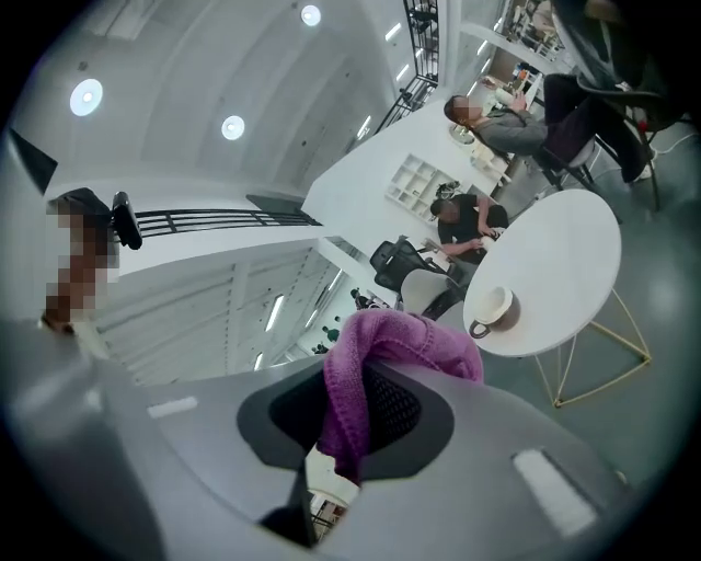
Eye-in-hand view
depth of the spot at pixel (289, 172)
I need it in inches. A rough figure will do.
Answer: 190 inches
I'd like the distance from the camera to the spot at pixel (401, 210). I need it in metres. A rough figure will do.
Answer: 3.21 metres
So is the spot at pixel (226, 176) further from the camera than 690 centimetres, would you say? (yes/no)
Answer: no
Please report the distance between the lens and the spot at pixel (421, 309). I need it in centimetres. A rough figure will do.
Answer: 123 centimetres
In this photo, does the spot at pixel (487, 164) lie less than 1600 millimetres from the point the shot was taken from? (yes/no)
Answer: no
